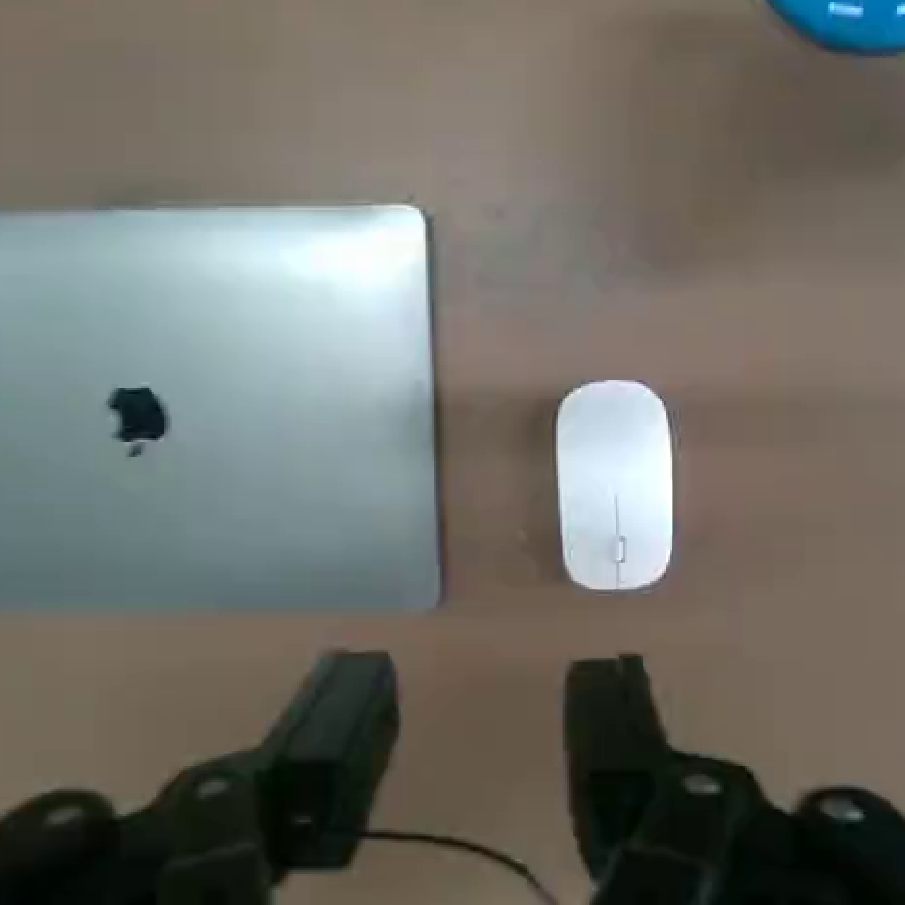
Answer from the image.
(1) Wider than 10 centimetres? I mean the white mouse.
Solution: no
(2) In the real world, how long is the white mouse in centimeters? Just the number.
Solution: 11.1
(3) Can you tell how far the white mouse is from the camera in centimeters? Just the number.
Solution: 38.0
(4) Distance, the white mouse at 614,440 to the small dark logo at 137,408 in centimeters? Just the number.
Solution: 24.7
